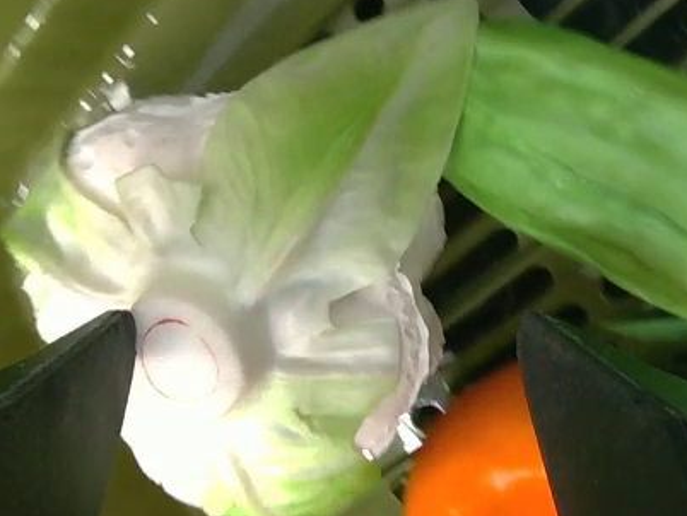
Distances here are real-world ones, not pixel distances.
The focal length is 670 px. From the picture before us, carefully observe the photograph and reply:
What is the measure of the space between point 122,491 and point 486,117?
0.193 m

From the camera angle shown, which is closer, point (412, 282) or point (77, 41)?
point (412, 282)

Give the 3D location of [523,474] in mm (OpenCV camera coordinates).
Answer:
(44, 52, 163)

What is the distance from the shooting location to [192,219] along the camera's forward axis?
0.481ft

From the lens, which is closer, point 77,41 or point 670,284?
point 670,284

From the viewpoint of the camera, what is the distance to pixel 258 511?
0.532ft

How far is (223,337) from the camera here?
0.452ft

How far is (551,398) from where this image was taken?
131mm

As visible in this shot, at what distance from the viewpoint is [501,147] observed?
147mm

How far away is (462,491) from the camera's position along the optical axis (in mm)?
171

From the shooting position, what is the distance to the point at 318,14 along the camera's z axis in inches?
7.81

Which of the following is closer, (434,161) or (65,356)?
(65,356)

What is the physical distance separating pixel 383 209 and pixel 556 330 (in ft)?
0.142

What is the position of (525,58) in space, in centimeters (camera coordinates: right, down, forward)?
(4.1, -4.4, 14.9)

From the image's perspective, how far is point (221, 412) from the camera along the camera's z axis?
5.61 inches

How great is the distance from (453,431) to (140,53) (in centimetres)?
14.9

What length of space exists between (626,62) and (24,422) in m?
0.137

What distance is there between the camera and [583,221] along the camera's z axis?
14.7 centimetres

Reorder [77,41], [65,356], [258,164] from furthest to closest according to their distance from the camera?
[77,41] → [258,164] → [65,356]

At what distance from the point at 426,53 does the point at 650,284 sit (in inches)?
2.86

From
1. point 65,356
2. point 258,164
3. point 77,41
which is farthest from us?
point 77,41

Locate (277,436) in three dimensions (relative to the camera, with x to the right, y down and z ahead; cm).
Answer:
(-1.5, 4.0, 15.1)

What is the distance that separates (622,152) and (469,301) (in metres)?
0.085
